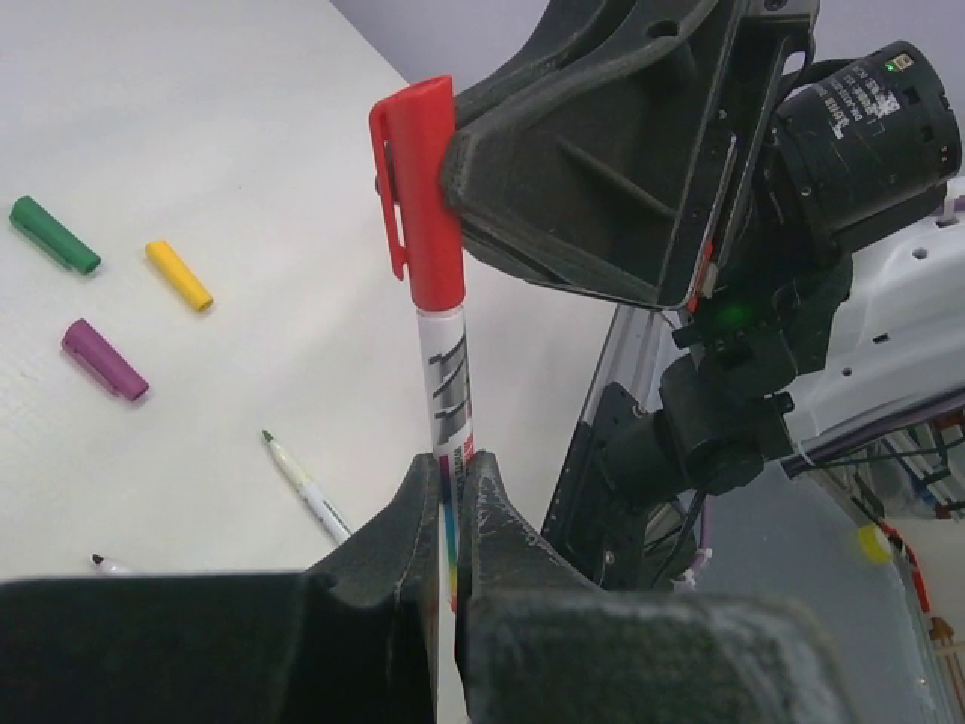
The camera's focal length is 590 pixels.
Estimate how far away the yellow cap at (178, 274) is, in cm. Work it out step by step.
Real span ≈ 4.4 cm
Opposite edges: (151, 243), (208, 307)
Span in the image = √((208 - 151)² + (307 - 243)²) = 86 px
Depth = focal length × real span / span in the image = 590 × 4.4 / 86 = 30.2 cm
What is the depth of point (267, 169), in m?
0.403
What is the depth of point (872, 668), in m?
0.598
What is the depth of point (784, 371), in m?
0.283
